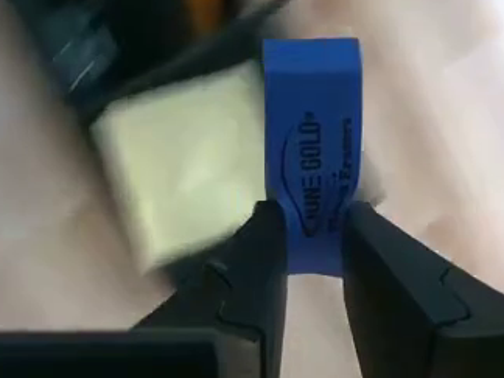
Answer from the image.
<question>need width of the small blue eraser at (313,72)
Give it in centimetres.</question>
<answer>Probably around 1.9 centimetres.</answer>
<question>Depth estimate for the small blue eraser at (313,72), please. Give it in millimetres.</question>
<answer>It's 97 millimetres away.</answer>
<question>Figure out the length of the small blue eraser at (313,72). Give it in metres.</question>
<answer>Somewhere around 0.047 metres.</answer>
